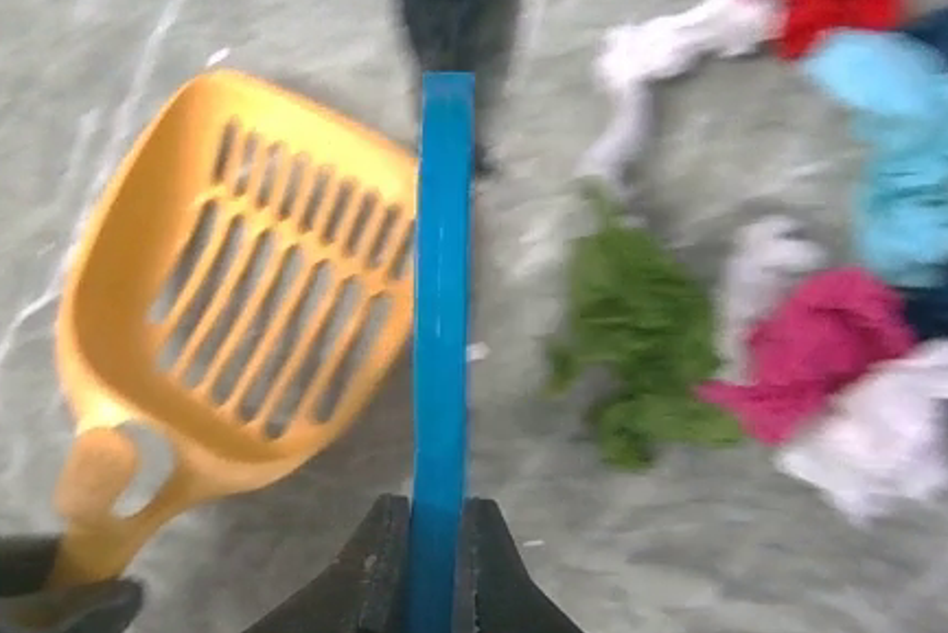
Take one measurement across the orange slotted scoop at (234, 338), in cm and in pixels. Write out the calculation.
True span: about 13.0 cm
Endpoints: (232, 494), (239, 74)
Apparent span = sqrt((239 - 232)^2 + (494 - 74)^2) = 420 px
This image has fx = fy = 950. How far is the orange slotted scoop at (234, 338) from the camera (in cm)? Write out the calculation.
Distance = focal length * true span / apparent span = 950 * 13.0 / 420 = 29.4 cm
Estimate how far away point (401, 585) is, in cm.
10.5
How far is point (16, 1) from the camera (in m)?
0.330
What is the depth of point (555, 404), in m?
0.283
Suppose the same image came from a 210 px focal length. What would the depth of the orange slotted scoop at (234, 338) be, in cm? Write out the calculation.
Distance = focal length * true span / apparent span = 210 * 13.0 / 420 = 6.5 cm
